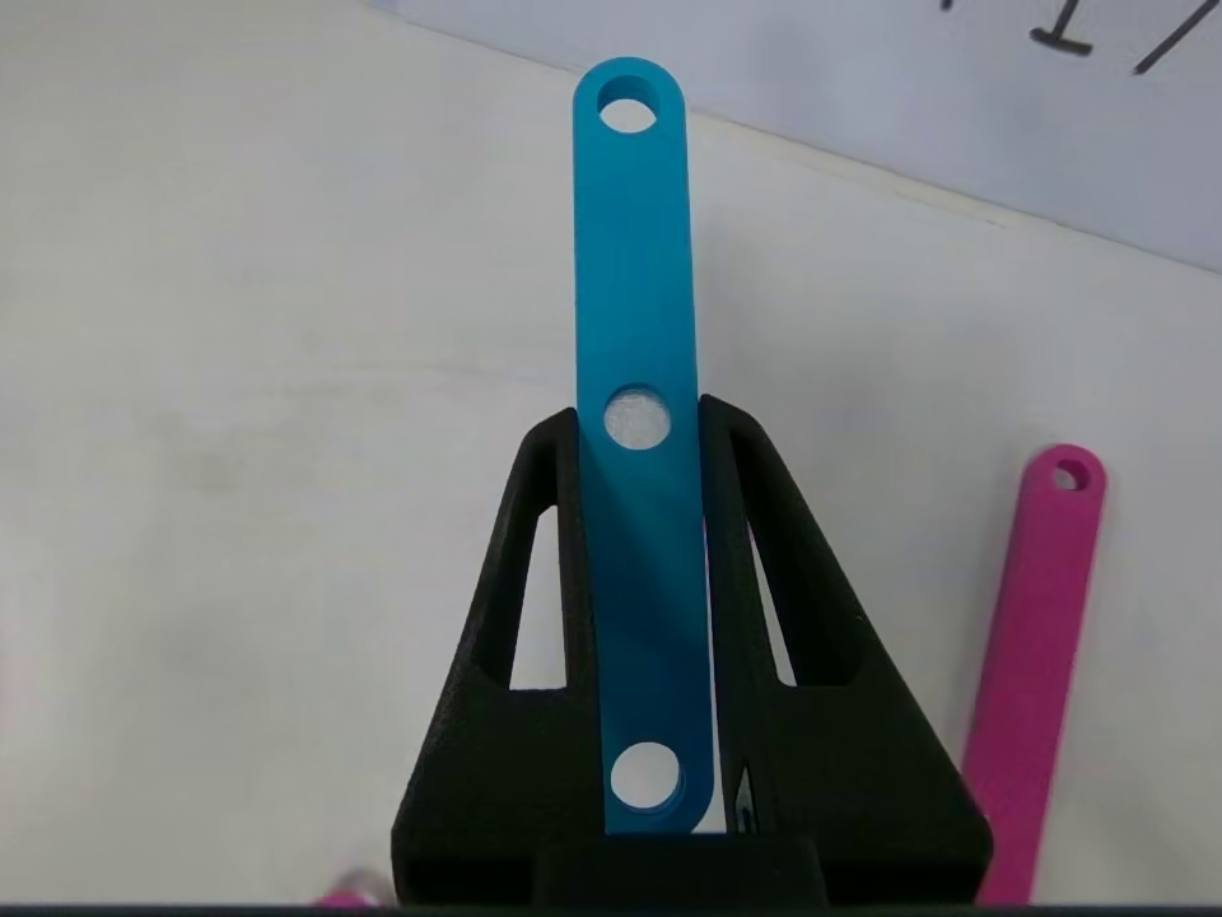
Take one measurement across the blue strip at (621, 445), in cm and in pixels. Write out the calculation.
Actual span ≈ 1.8 cm
Edge pixels: (579, 448), (697, 442)
Apparent span = √((697 − 579)² + (448 − 442)²) = 118 px
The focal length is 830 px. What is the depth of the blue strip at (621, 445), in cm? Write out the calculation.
Distance = focal length × actual span ÷ apparent span = 830 × 1.8 ÷ 118 = 12.7 cm
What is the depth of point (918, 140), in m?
0.233
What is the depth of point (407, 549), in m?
0.228
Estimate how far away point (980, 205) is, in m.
0.235
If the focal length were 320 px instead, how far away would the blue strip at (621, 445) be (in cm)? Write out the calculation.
Distance = focal length × actual span ÷ apparent span = 320 × 1.8 ÷ 118 = 4.9 cm
